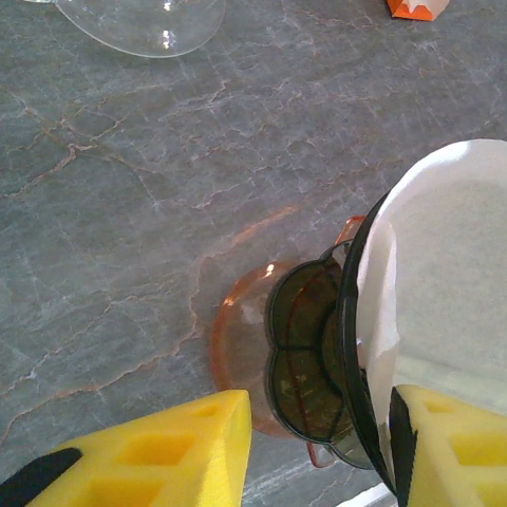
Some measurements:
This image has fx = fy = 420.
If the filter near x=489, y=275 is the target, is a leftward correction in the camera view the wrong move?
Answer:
yes
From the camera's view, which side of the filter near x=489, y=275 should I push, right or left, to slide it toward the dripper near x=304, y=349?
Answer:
right
